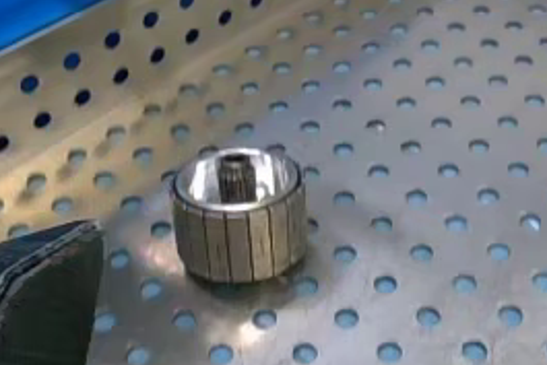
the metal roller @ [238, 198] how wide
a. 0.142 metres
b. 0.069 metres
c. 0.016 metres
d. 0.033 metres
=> d
